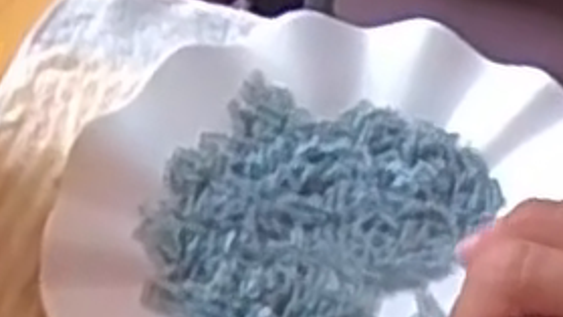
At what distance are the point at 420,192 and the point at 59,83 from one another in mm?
148

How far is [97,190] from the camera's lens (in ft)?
1.46

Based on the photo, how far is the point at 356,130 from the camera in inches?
18.42

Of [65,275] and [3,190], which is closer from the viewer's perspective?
[65,275]

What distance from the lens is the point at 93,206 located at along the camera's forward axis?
0.44 m

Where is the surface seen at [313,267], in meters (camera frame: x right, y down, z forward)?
(0.011, 0.036, 0.433)

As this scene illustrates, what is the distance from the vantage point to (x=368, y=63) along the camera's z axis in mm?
494

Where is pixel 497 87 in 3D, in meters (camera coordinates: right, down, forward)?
(0.079, -0.026, 0.482)

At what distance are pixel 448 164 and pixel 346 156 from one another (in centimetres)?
3.6

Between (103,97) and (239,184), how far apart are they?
0.07 meters

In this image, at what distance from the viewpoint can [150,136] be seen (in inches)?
18.29

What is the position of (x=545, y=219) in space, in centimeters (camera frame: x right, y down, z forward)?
(7.4, 1.7, 36.7)

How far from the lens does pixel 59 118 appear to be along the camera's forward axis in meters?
0.49

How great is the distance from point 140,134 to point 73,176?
1.26 inches

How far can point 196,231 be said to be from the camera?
0.44m

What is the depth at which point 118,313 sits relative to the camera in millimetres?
415

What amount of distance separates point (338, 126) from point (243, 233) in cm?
5.7

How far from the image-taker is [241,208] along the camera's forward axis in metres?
0.45

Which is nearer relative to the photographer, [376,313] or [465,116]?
[376,313]

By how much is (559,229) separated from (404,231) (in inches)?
3.48
